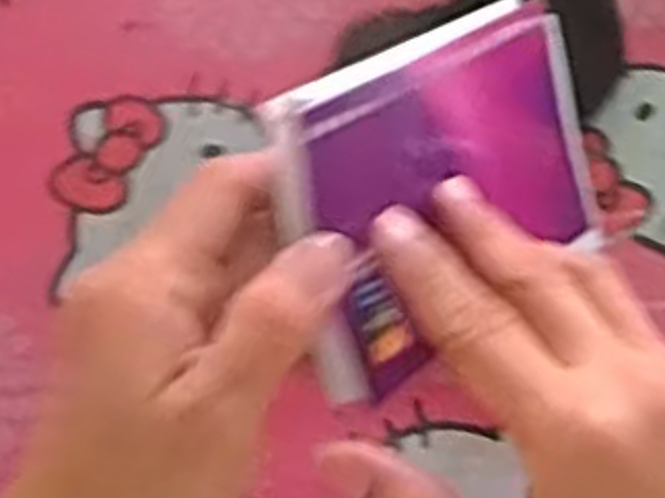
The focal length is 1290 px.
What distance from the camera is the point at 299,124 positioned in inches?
12.48

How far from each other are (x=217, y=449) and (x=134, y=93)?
0.189 metres

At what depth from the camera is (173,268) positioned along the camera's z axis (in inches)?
12.36

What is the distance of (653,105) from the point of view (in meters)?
0.441

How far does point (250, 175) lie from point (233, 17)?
15.6cm

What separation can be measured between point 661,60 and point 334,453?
0.686 feet

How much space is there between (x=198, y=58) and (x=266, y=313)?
0.580 ft

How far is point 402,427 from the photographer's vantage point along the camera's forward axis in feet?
1.379

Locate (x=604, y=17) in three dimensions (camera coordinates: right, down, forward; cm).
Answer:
(9.4, -8.1, 43.8)

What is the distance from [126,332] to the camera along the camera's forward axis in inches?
11.94

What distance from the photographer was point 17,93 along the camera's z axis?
46.1 cm

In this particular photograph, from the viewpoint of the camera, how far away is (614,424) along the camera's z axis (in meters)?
0.292

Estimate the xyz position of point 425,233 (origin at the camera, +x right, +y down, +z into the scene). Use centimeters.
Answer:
(2.4, -0.4, 33.6)

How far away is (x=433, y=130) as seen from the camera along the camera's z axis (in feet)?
1.193

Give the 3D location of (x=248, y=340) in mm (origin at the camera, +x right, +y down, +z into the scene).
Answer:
(-19, 21, 305)

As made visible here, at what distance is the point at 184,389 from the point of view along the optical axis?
0.299m

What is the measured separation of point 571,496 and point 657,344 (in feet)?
0.170
